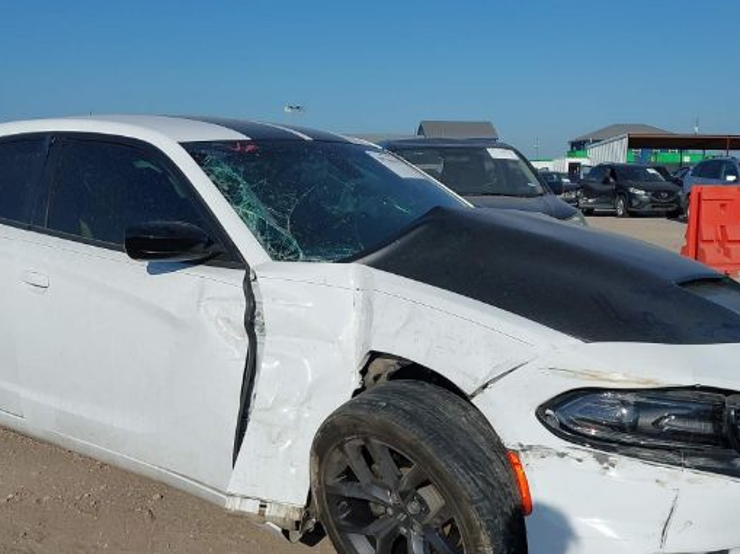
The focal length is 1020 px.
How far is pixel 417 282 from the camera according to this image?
3.22m

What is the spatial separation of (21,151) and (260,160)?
1174 millimetres

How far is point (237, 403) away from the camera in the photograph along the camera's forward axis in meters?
3.41

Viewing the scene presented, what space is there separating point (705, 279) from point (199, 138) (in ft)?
6.44

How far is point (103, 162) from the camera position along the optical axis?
413 cm

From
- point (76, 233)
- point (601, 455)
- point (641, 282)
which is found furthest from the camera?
point (76, 233)

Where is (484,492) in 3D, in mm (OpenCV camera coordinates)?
(322, 604, 2845)

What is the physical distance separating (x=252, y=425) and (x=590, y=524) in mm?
1192

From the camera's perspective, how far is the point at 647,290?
10.5 ft

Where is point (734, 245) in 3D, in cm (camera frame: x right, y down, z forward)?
(471, -41, 1332)

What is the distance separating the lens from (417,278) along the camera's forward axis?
3.24 meters

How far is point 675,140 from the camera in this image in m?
69.4

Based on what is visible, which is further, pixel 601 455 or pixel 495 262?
pixel 495 262

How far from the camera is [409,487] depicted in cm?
306

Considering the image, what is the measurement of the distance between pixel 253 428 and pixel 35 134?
1.87m

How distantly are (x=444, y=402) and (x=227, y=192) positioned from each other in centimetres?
124

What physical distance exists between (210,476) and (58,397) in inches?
33.2

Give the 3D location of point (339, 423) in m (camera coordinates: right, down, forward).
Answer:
(-0.09, 0.45, 3.14)

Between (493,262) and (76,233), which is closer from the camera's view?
(493,262)

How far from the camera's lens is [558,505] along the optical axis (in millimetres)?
2773

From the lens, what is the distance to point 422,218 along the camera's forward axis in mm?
3689

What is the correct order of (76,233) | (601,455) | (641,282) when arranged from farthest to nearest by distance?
(76,233)
(641,282)
(601,455)

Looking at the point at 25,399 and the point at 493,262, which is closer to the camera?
the point at 493,262
